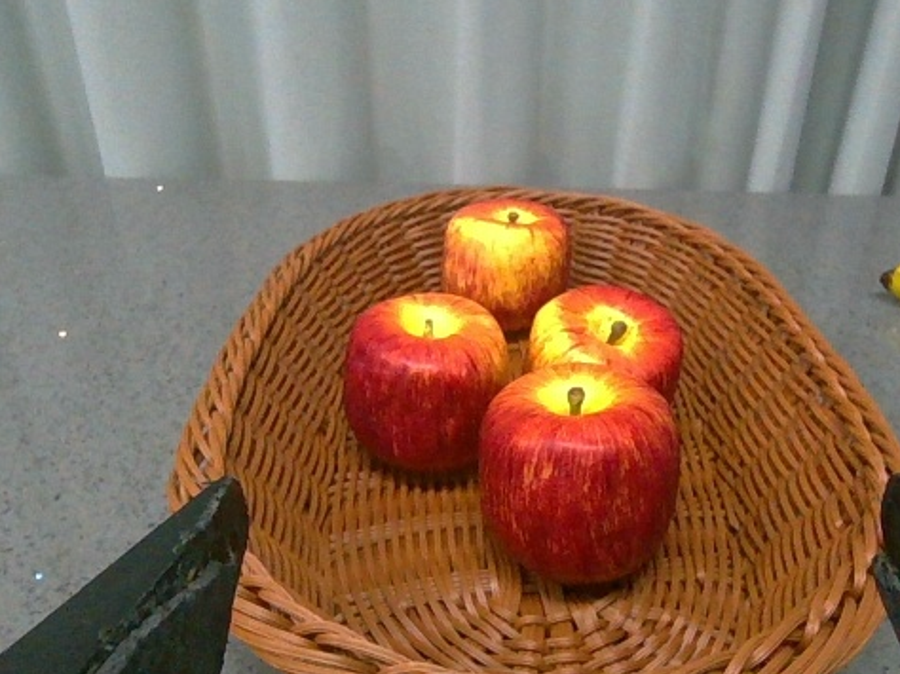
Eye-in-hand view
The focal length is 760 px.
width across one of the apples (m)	0.064
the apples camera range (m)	0.229
